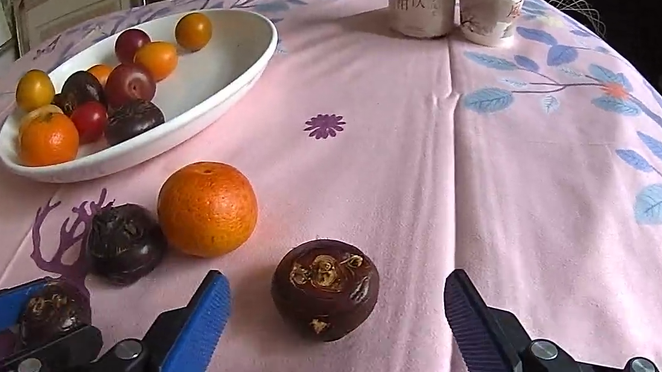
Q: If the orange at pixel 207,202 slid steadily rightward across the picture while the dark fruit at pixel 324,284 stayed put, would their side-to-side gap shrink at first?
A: yes
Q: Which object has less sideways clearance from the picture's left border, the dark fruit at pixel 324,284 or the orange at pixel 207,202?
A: the orange
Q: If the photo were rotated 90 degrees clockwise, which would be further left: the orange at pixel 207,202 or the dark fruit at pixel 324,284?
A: the dark fruit
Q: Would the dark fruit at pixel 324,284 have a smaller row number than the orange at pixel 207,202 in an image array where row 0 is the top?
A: no
